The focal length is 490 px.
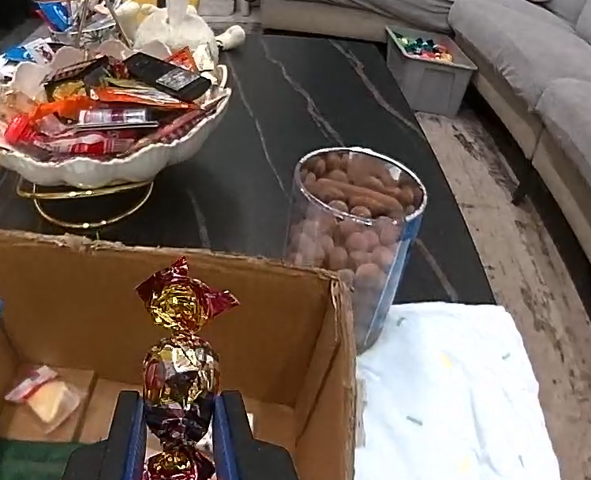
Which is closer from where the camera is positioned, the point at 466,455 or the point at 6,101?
the point at 466,455

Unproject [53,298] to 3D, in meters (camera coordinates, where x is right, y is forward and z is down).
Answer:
(-0.152, 0.278, 0.037)

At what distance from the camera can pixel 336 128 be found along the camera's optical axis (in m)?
0.684

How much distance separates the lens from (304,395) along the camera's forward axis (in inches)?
12.38

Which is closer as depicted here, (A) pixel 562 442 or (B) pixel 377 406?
(B) pixel 377 406

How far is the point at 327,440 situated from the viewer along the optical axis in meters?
0.226

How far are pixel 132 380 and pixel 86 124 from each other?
24.0 cm

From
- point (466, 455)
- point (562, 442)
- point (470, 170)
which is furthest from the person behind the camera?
point (470, 170)

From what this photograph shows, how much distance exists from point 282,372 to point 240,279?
3.52 inches

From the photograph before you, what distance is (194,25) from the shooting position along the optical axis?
2.312ft

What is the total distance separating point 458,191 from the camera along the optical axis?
52.20 inches

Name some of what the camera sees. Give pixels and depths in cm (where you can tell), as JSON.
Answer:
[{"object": "box", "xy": [337, 364], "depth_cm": 23.7}, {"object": "two-tier white bowl stand", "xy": [104, 156]}, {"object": "gold-and-red foil-wrapped candy", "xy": [179, 364], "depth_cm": 10.8}]

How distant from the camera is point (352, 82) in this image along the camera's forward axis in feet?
2.666

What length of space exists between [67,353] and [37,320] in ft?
0.133

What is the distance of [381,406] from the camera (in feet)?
1.199

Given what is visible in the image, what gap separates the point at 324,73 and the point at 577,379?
810 mm

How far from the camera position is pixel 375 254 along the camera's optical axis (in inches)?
12.96

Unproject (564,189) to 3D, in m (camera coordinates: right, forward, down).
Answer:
(0.675, 1.070, -0.130)
